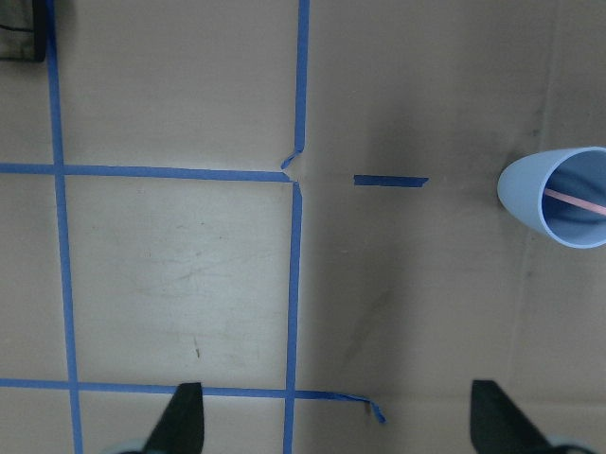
Query: Depth estimate for the spot at pixel (x=44, y=327), please. Give it in metres.
Result: ~0.470 metres.
Query: Estimate depth: the spot at pixel (x=222, y=318). Give it in metres.
Result: ~0.467 metres.
Query: Camera distance of the spot at pixel (x=316, y=138)? Give it in metres.
Result: ~0.430 metres.
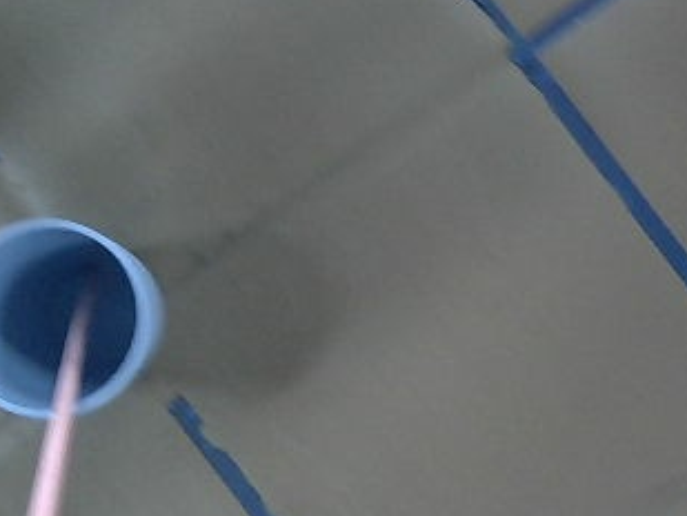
Query: Depth estimate for the spot at pixel (x=676, y=83), please. Give it in metres.
Result: ~0.508 metres.
Query: Estimate depth: the spot at pixel (x=132, y=10). Give it in metres.
Result: ~0.511 metres.
Query: Camera distance of the spot at pixel (x=441, y=112)? Give it in metres.
Result: ~0.508 metres.
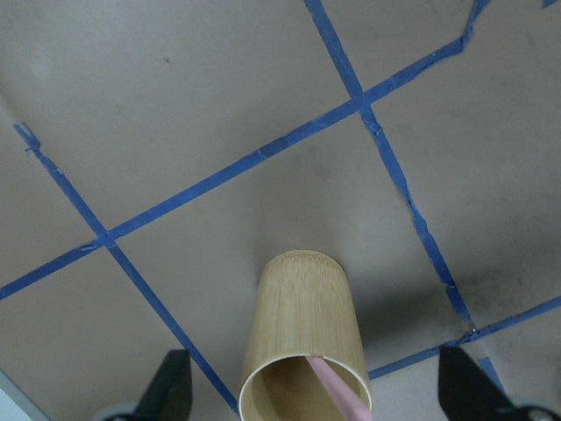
Query: Depth estimate for the spot at pixel (x=494, y=177), please. Give it in metres.
Result: ~0.313 metres.
Query: Estimate depth: the spot at pixel (x=232, y=60). Give it in metres.
Result: ~0.290 metres.
Query: Camera distance of the spot at pixel (x=102, y=59)? Give it in metres.
Result: ~0.293 metres.
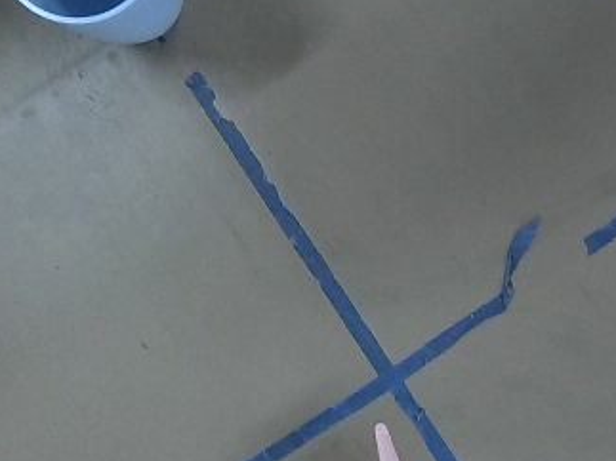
Query: Depth estimate for the spot at pixel (x=37, y=98), please. Give it in metres.
Result: ~0.521 metres.
Query: Estimate depth: the spot at pixel (x=527, y=235). Give it in metres.
Result: ~0.497 metres.
Query: Camera distance of the spot at pixel (x=470, y=126)? Give it in metres.
Result: ~0.499 metres.
